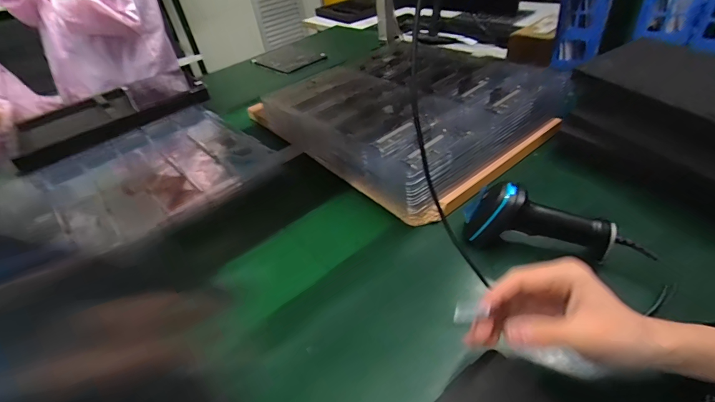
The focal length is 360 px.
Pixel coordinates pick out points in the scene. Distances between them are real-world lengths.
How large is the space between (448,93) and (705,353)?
54.1 cm

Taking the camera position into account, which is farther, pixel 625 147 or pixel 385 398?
pixel 625 147

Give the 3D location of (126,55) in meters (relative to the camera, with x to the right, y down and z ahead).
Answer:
(-0.686, -0.432, 1.060)

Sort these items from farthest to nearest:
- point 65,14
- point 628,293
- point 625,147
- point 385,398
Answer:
point 65,14
point 625,147
point 628,293
point 385,398

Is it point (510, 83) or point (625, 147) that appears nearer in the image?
point (625, 147)

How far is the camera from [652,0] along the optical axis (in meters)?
0.642

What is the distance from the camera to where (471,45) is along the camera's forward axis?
108.0 cm

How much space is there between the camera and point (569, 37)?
0.808m

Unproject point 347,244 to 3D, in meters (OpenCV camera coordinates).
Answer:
(-0.015, 0.064, 0.525)

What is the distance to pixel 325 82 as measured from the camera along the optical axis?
2.539ft

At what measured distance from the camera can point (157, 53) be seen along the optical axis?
1.109m

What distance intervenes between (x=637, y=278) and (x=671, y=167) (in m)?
0.169

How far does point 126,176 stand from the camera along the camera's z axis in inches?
27.14

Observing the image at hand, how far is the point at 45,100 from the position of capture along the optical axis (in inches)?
43.32

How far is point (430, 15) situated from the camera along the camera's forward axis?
1.147 m

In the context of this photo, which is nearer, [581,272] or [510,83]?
[581,272]

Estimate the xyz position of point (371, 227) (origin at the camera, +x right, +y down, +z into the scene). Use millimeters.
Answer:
(21, 40, 543)

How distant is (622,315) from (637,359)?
0.033 meters

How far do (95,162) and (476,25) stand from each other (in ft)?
3.504

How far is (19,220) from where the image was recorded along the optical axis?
23.62 inches

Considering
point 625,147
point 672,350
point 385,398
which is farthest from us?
point 625,147

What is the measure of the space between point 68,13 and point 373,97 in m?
0.849

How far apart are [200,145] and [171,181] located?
10.7 cm
